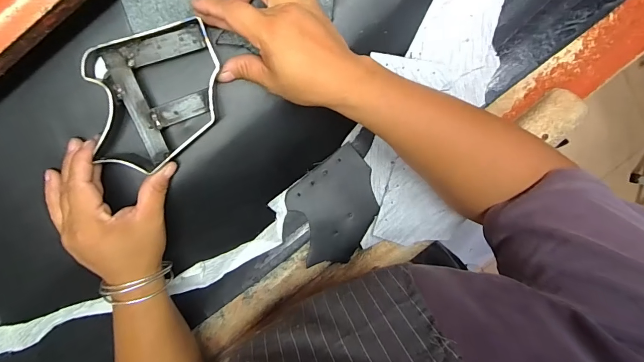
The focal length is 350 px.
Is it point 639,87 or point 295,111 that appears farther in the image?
point 639,87

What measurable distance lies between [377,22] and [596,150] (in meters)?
1.717

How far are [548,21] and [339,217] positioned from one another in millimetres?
320

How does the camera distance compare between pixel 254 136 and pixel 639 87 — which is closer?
pixel 254 136

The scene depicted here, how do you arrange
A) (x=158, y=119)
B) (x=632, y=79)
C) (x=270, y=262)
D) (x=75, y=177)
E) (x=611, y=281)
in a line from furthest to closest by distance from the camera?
(x=632, y=79) > (x=270, y=262) > (x=158, y=119) > (x=75, y=177) > (x=611, y=281)

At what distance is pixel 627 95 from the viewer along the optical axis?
155.5 cm

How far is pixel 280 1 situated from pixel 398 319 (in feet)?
0.878

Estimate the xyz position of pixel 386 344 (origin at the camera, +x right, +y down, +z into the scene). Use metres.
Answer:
(0.043, 0.108, 0.233)

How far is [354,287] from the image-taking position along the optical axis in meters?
0.287

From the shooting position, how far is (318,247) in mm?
405

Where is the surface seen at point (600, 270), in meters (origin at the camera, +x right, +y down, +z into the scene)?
(0.175, 0.056, 0.221)

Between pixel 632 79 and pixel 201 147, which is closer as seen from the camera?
pixel 201 147

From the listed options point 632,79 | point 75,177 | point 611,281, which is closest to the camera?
point 611,281

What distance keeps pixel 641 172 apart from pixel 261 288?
1983 mm

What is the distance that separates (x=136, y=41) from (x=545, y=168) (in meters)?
0.368

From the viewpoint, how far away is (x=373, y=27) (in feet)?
1.133

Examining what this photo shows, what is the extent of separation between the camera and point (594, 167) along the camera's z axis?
1614mm

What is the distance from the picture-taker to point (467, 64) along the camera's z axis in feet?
1.286

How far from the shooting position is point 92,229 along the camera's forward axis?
11.50 inches

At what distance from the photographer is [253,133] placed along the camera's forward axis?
36.0 cm

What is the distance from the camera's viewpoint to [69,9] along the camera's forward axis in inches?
10.19

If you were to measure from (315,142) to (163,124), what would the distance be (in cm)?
15.2

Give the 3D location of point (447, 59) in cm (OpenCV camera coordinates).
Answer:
(13.9, -13.5, 39.1)
